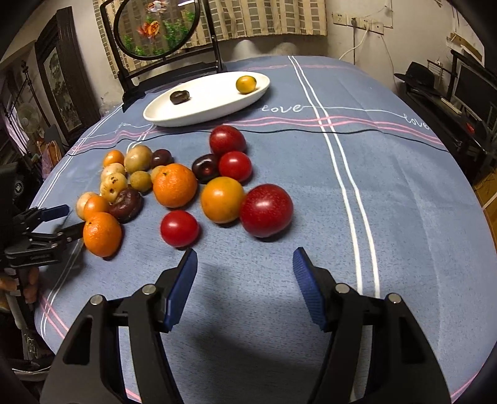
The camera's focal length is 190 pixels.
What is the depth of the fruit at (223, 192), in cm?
15.0
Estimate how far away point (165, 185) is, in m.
0.165
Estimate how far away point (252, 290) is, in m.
0.124
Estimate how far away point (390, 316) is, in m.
0.049
